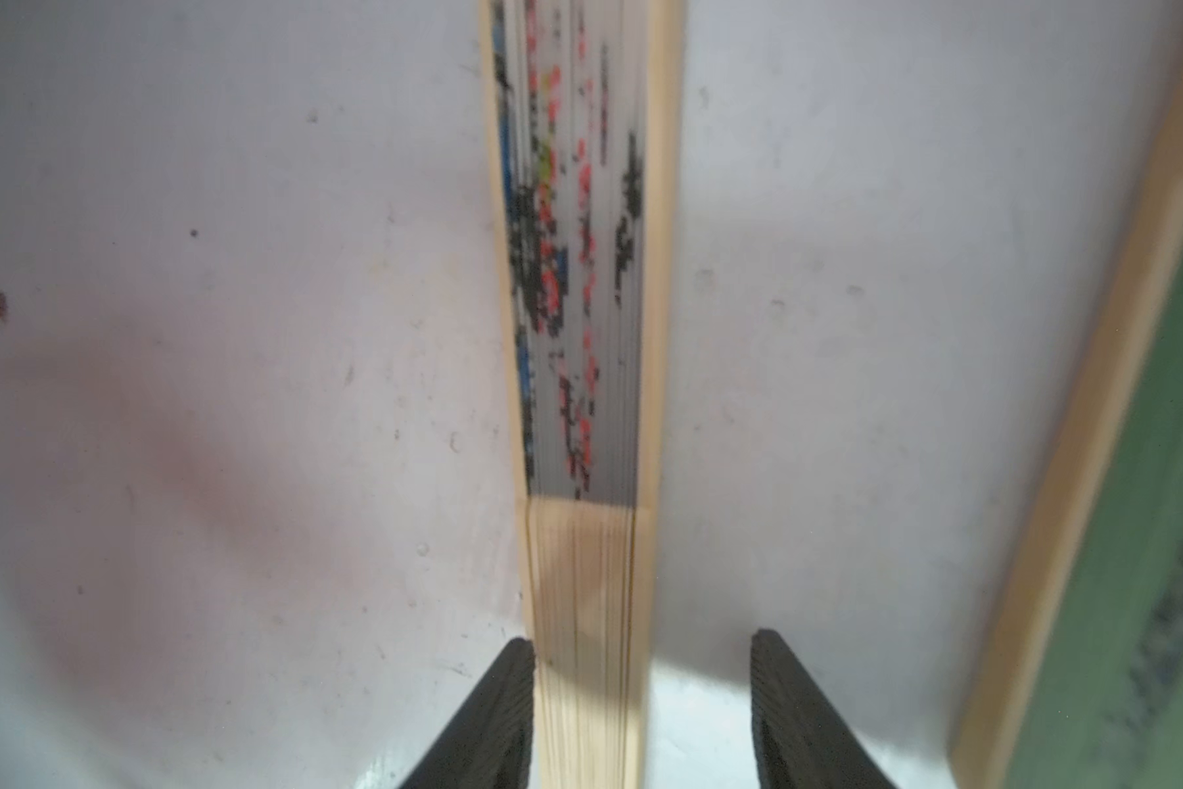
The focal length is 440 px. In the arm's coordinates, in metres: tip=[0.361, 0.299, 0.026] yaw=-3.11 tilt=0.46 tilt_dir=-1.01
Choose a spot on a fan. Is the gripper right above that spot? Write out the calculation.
Fan: pixel (587, 580)
Going straight down, the gripper lands at: (602, 637)
Error right in the picture ≈ -0.004 m
Error up in the picture ≈ 0.013 m
Picture right, in the arm's axes = (cos(yaw), sin(yaw)) = (cos(-3.11), sin(-3.11)) = (-1.000, -0.032)
Picture up, in the arm's axes = (-sin(yaw), cos(yaw)) = (0.032, -1.000)
Move = error right × picture right + error up × picture up = -0.004 × (-1.000, -0.032) + 0.013 × (0.032, -1.000) = (0.004, -0.013) m
New position = tip + move = (0.361, 0.299) + (0.004, -0.013) = (0.365, 0.286) m
Length of the move = √(0.004² + (-0.013)²) = 0.014 m
Lined up (within 0.02 m)? 0.014 < 0.02, so yes
